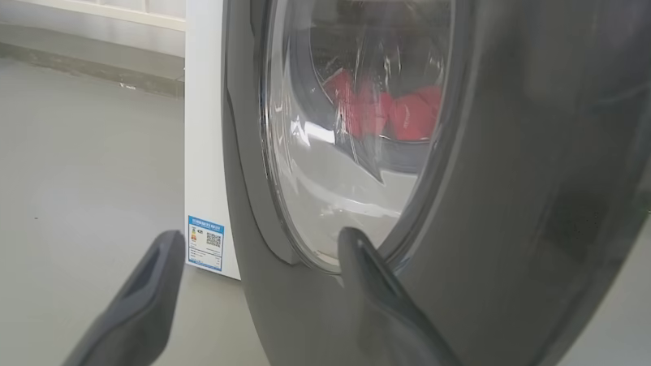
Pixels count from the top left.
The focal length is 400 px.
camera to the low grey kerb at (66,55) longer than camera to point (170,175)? Yes.
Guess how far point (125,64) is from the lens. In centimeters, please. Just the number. 121.5
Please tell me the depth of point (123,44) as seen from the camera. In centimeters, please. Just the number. 131.3
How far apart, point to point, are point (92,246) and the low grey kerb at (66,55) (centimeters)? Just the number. 83.9
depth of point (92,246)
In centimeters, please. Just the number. 73.2
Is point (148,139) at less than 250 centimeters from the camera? Yes.
